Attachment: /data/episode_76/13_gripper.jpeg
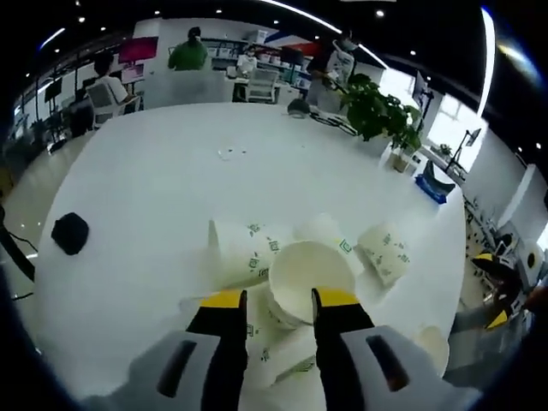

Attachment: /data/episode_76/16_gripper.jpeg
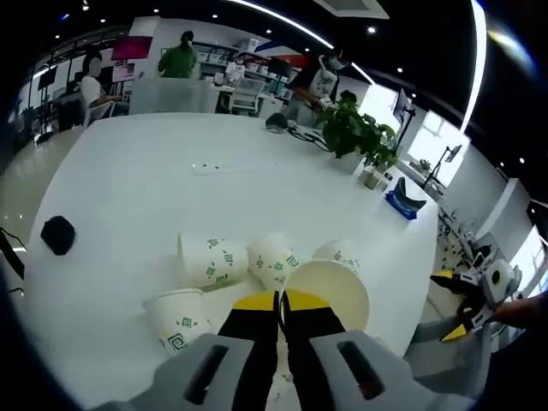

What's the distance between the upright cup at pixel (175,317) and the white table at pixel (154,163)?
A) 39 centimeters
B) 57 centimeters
A
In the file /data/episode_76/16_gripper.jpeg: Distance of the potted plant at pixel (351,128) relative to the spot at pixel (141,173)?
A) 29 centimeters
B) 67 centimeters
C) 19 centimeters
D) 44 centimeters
B
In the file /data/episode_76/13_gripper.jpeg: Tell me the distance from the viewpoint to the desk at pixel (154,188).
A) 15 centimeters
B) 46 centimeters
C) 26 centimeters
C
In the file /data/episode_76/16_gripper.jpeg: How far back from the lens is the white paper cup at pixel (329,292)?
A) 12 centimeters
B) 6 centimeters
A
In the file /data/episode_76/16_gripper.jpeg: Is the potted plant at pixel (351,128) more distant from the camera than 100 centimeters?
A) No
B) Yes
A
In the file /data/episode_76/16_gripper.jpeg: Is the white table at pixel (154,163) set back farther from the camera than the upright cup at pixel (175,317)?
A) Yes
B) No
A
